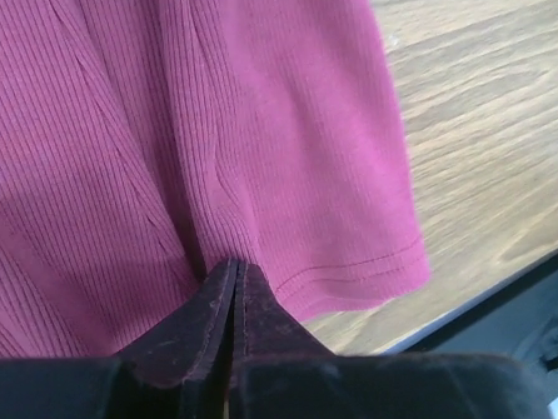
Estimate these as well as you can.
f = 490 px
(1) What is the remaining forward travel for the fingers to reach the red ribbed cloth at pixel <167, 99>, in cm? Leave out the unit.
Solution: 2.9
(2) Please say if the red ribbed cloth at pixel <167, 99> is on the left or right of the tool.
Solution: left
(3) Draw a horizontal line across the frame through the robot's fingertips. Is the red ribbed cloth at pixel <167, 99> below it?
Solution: no
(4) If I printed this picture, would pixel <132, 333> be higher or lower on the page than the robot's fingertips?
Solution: lower
